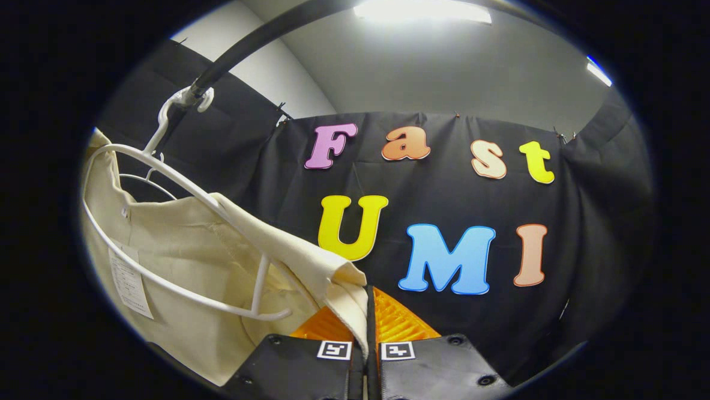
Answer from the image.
distance the surface at (348,141) to the surface at (298,217) = 50.9 cm
the surface at (348,141) z distance from camera = 97.2 cm
the surface at (407,101) camera distance = 222.6 cm
the surface at (273,72)/the surface at (483,196) closer to camera = the surface at (483,196)
distance from camera to the surface at (298,217) = 85.9 cm
range the surface at (413,245) to the surface at (407,101) = 237.5 cm
camera range to the surface at (518,162) = 61.7 cm
